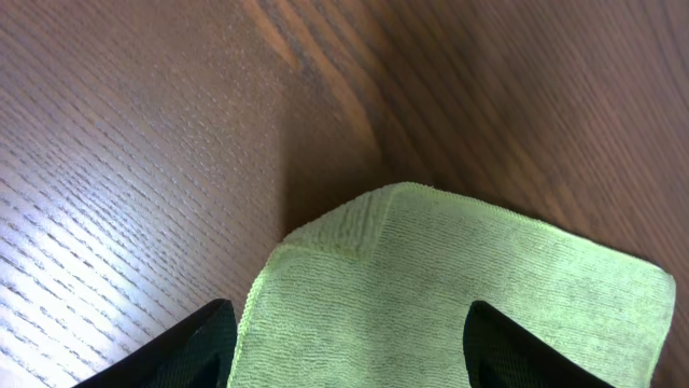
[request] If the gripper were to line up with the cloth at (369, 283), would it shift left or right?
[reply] Right.
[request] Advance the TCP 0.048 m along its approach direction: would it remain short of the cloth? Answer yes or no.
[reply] Yes.
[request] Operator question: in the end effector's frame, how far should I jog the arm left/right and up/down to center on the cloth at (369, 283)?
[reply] Right: 0.012 m, down: 0.052 m.
